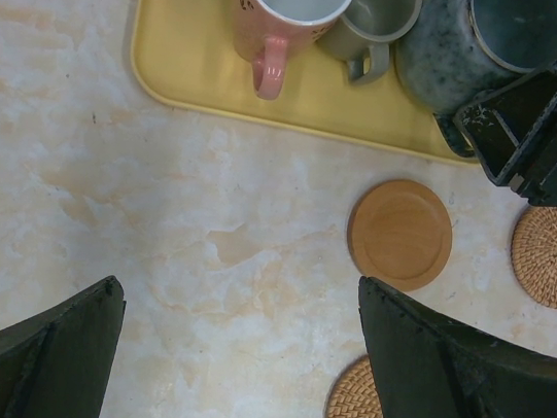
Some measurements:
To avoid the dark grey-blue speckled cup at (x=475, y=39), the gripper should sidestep left.
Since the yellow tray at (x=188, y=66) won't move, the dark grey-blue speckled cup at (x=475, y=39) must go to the left in the image to meet it.
